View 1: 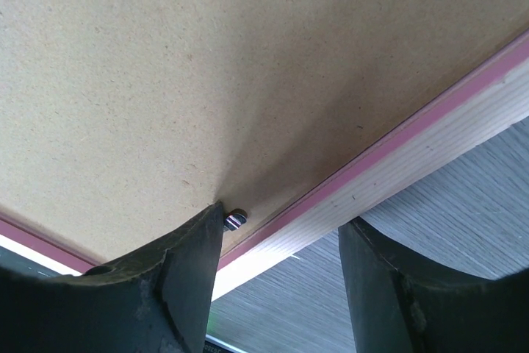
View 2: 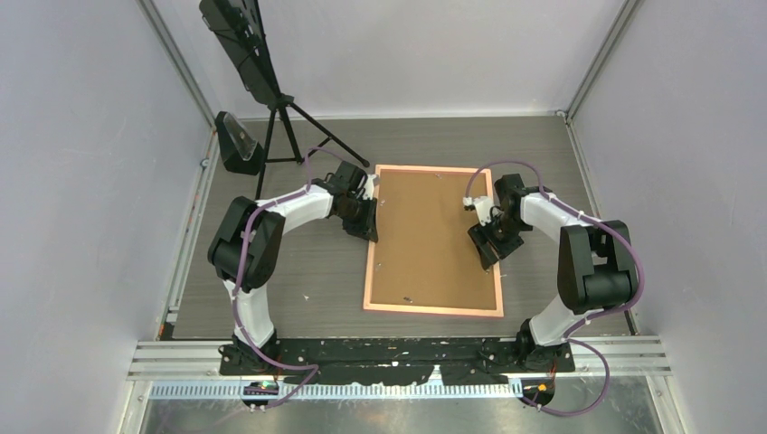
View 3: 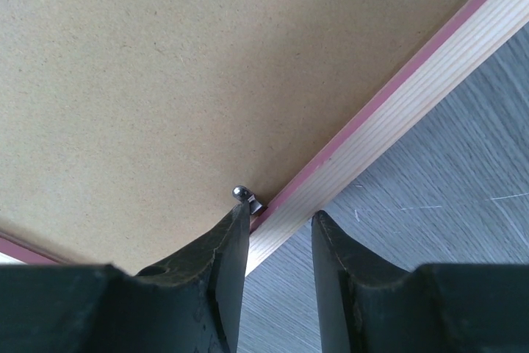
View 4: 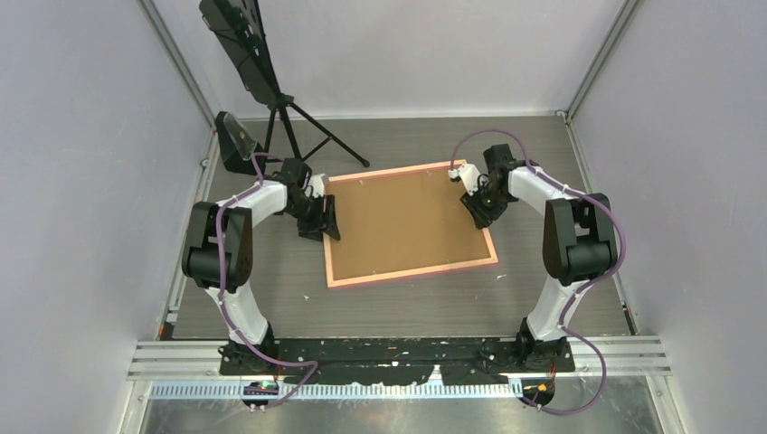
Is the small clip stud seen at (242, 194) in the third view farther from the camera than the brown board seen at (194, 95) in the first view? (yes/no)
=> Yes
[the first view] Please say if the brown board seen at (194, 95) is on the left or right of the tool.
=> left
